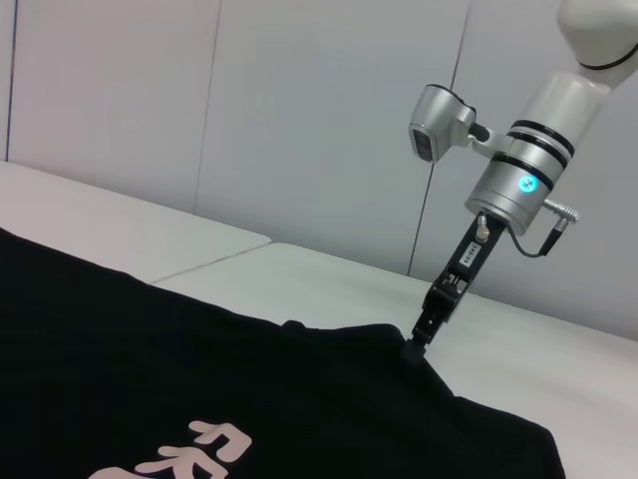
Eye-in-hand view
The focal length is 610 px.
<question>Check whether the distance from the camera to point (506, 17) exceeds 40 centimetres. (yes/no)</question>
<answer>Yes.</answer>
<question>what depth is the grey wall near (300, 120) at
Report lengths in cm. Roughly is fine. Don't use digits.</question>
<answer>Eighty-seven centimetres.</answer>
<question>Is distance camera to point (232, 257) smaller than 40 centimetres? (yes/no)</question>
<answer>No.</answer>
